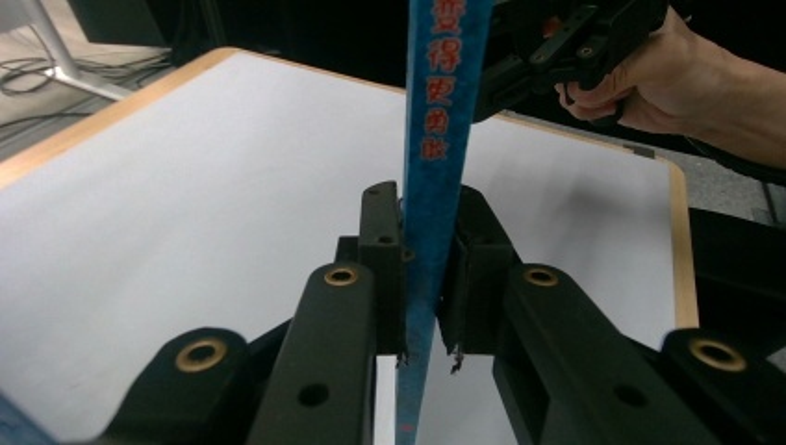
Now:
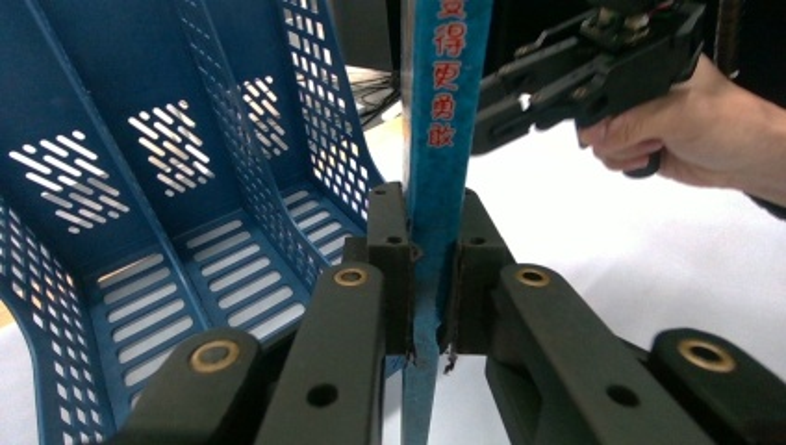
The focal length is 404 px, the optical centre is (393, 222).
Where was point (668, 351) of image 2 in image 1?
on the gripper
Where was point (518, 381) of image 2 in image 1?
on the gripper
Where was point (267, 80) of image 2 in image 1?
out of view
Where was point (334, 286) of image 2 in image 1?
on the gripper
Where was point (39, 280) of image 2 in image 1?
out of view
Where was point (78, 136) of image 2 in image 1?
out of view
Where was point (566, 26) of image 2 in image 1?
moved
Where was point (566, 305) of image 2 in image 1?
on the gripper
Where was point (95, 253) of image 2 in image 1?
out of view
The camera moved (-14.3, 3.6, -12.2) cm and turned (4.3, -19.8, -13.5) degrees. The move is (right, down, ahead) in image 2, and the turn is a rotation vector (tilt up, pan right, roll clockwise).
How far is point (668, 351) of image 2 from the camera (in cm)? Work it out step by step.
Match in image 1: it moves with the camera, so can't triangulate
Estimated depth ≈ 6.0 cm
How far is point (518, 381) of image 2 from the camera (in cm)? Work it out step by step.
Match in image 1: it moves with the camera, so can't triangulate
Estimated depth ≈ 7.7 cm
